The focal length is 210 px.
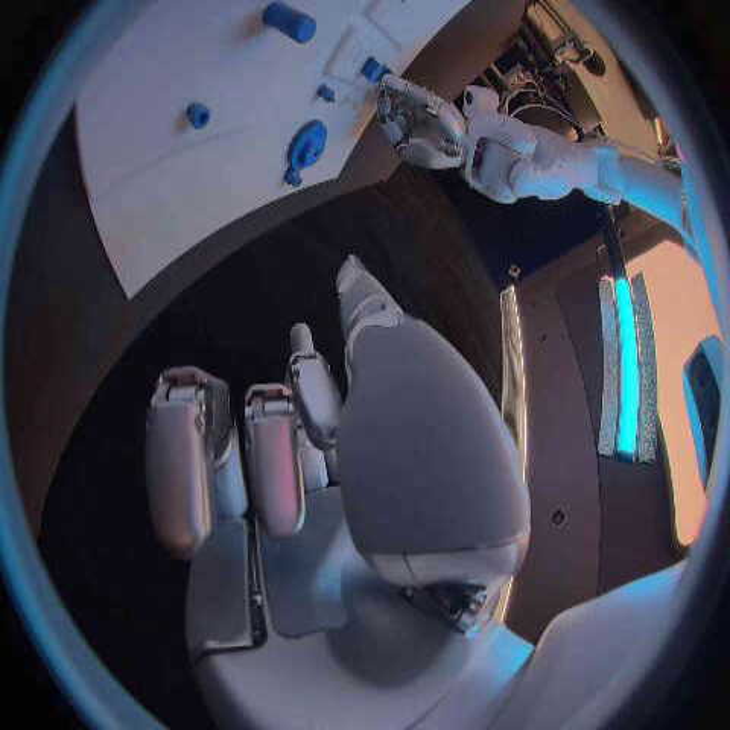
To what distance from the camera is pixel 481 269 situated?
1.951m

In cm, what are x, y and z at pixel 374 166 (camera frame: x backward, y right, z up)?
(-46.0, 4.3, 43.2)

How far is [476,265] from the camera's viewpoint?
1891 millimetres

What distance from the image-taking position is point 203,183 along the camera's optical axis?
0.413 feet

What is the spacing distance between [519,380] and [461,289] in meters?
0.792

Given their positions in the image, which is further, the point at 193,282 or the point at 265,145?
the point at 193,282

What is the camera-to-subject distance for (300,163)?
208 millimetres

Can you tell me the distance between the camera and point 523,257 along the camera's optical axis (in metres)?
1.852

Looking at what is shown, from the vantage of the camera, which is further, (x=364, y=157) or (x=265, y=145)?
(x=364, y=157)

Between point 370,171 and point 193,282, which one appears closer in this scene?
point 193,282

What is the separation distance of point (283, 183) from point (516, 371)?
6.372ft

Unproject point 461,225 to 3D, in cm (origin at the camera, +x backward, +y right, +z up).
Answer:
(-199.1, 118.1, 128.0)

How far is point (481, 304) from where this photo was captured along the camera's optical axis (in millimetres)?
1677

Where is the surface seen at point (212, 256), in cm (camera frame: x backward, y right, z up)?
(-22.3, -20.1, 11.8)

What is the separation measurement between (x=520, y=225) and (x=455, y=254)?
1.101 metres

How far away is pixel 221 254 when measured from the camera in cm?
24.1

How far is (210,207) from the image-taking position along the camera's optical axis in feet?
0.514

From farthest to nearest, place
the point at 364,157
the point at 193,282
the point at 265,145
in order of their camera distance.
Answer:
the point at 364,157 → the point at 193,282 → the point at 265,145

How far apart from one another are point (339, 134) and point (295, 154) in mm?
98

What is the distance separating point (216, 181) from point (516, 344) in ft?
7.250

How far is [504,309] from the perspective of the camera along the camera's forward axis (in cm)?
198.9

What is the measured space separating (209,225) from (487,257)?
276.9cm

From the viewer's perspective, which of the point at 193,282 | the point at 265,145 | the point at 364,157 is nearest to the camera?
the point at 265,145
